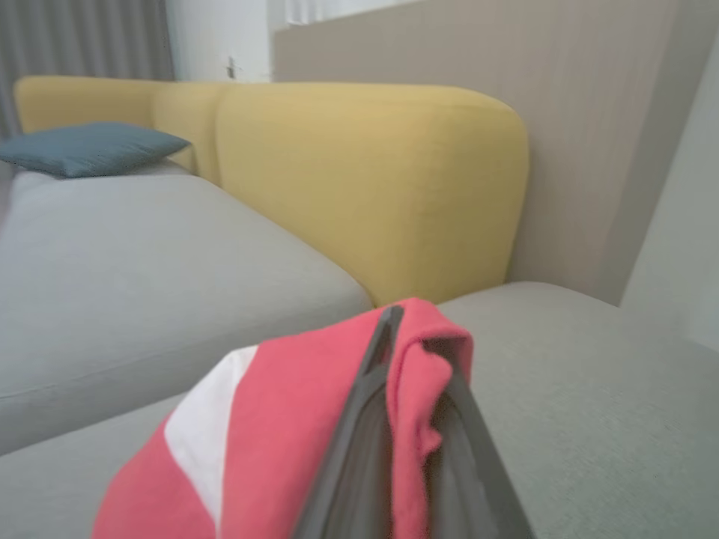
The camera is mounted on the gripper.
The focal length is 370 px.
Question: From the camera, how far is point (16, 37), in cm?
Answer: Approximately 259.2 cm

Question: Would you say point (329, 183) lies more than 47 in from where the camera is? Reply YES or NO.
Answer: NO

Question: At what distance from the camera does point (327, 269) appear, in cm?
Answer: Approximately 71.5 cm

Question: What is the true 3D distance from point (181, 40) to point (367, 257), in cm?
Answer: Approximately 283.6 cm

